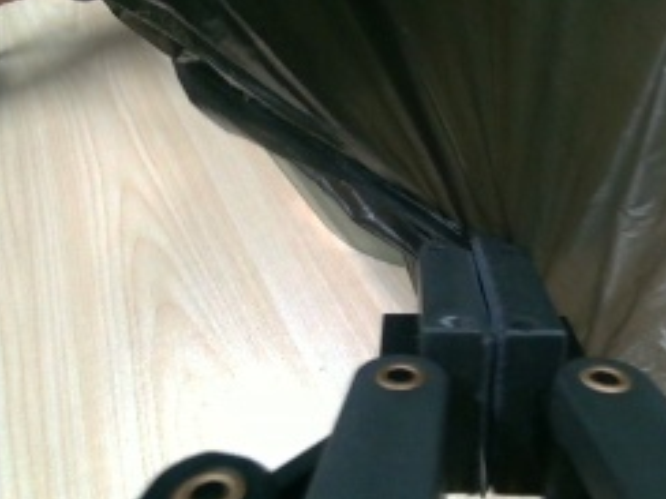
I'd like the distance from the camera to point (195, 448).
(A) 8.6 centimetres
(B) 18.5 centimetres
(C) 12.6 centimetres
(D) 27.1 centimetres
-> B
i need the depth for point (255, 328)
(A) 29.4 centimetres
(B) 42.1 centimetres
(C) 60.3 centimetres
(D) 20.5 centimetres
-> D
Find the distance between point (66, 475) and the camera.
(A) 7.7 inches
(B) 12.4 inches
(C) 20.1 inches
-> A
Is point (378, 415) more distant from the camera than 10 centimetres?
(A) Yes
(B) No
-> B
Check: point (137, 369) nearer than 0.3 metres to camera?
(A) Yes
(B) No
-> A
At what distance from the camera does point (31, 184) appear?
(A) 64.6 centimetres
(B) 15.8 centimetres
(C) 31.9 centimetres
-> C
